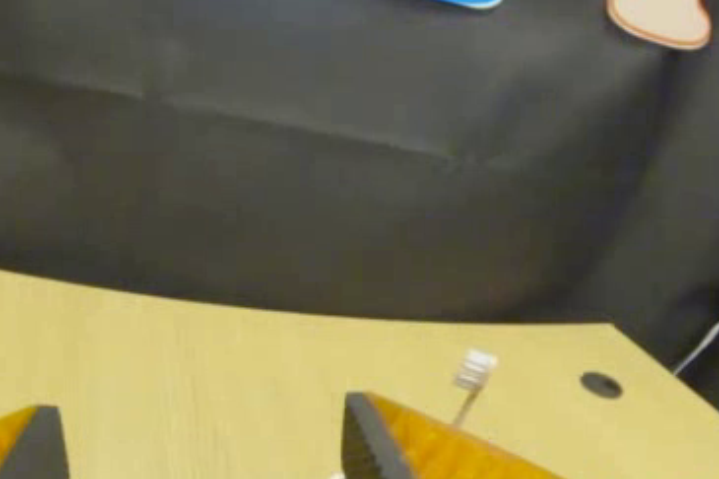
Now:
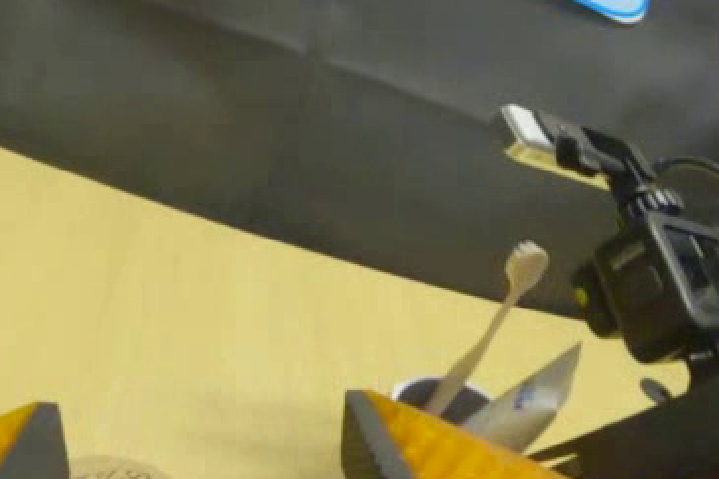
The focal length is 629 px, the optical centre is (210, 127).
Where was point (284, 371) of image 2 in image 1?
[157, 432]
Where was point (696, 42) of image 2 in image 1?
[567, 14]
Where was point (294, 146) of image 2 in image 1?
[155, 193]
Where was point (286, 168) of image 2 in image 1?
[153, 216]
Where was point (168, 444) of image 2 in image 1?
out of view
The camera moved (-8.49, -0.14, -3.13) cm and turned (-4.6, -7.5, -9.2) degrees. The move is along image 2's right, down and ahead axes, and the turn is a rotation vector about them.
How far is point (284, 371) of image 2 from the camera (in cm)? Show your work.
In image 1: (157, 432)
Lens distortion: too large to triangulate
Depth by eye ≈ 50.0 cm
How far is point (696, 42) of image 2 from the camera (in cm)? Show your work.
In image 1: (567, 14)
Lens distortion: too large to triangulate
Depth by eye ≈ 72.1 cm
